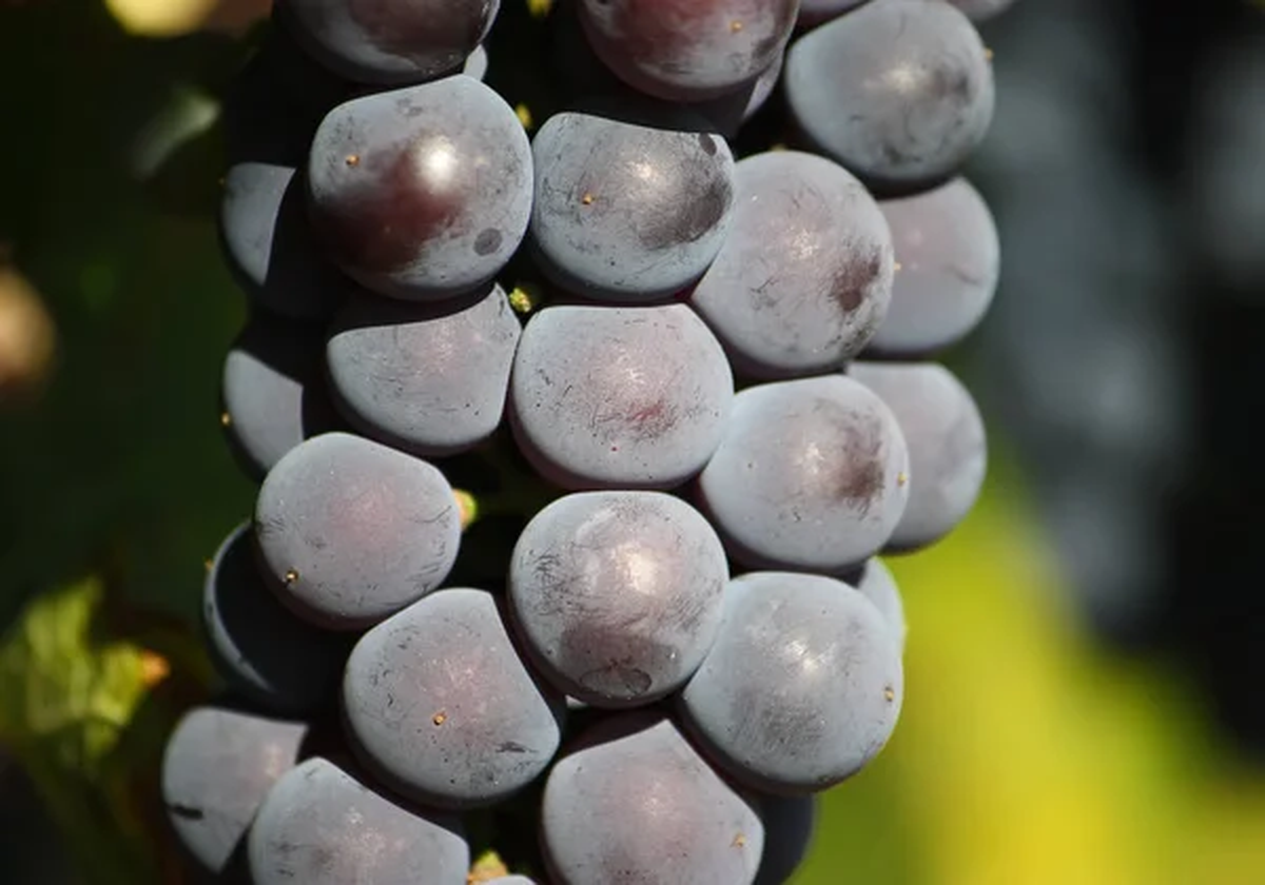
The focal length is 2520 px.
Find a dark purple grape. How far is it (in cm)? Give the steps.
Position in the image: (798, 268)
Edges: (776, 378), (819, 156)
Apparent size = √((819 - 776)² + (378 - 156)²) = 226 px
Physical size ≈ 1.5 cm
Depth = focal length × physical size / apparent size = 2520 × 1.5 / 226 = 16.7 cm
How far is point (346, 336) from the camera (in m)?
0.17
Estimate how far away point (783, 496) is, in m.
0.17
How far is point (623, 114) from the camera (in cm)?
16.2
